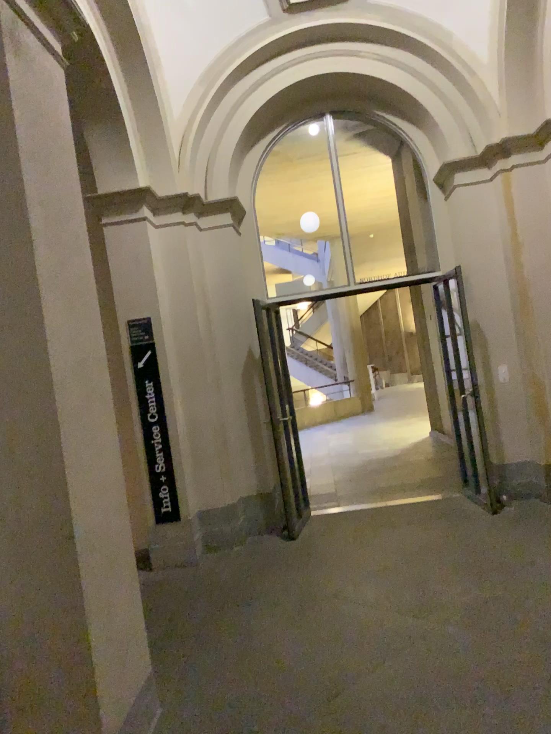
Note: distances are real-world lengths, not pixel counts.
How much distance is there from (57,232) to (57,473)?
884 mm

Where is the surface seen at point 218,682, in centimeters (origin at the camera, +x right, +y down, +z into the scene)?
(-27, 157, 296)

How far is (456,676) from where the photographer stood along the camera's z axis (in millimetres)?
2721

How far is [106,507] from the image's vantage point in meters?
2.30

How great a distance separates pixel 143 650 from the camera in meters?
2.46

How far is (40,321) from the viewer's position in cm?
203

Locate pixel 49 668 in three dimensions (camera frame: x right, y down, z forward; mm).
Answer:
(-741, 1017, 2004)

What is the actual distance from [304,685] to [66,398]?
5.86 ft

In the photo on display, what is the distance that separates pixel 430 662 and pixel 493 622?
540 mm

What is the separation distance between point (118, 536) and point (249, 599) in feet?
6.48

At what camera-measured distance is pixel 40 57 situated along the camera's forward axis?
2.34 metres

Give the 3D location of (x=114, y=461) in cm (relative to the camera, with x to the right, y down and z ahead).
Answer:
(-65, 42, 250)

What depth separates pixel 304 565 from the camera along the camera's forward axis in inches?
179

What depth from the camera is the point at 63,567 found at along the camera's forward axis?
79.0 inches

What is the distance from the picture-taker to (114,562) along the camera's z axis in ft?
7.40

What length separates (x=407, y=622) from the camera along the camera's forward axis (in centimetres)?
333
